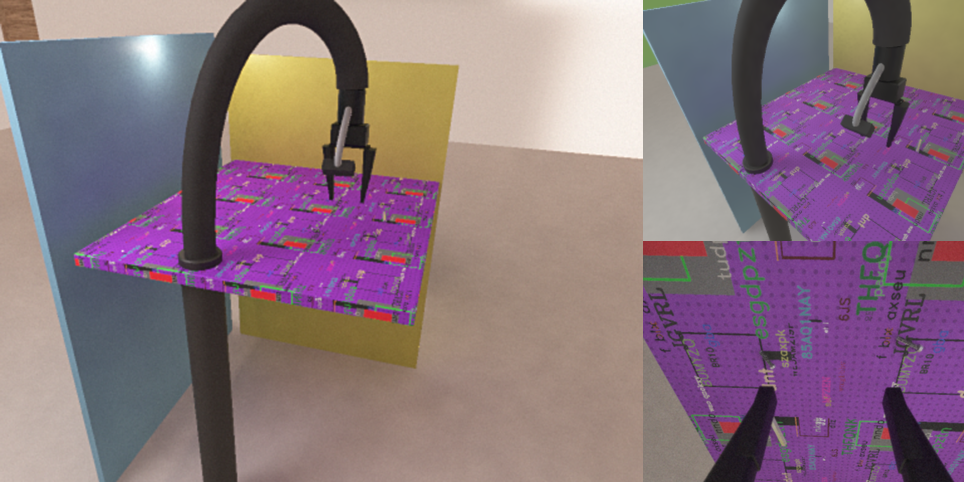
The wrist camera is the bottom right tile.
Q: Is the bolt at (911, 344) more in the foreground than the spot at pixel (660, 474)?
A: Yes.
Q: Is the spot at pixel (929, 375) more in the foreground than the spot at pixel (873, 283)?
A: No.
Q: Is the spot at pixel (677, 441) more in the foreground than the spot at pixel (734, 373)?
A: No.
